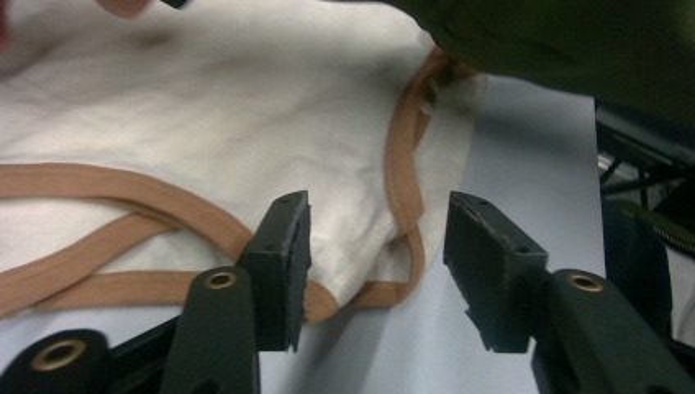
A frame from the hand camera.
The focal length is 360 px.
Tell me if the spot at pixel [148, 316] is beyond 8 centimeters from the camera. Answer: Yep
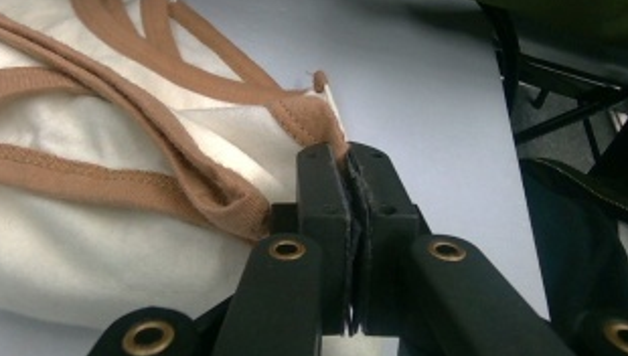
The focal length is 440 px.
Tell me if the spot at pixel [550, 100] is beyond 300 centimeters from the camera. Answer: Nope
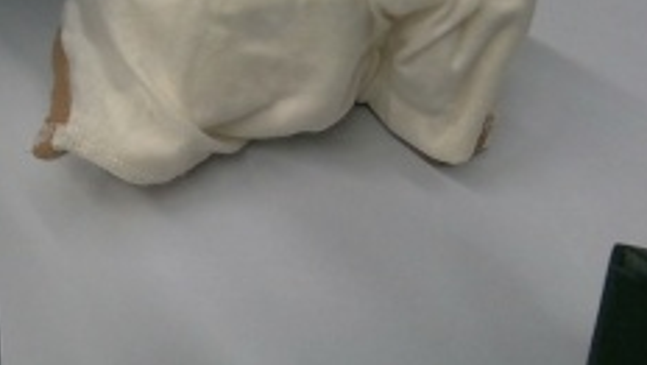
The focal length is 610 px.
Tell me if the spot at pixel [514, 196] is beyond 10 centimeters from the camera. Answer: Yep
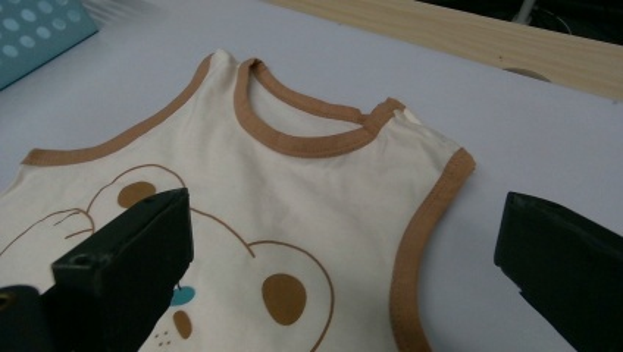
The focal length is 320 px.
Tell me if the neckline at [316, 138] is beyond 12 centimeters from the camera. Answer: Yep
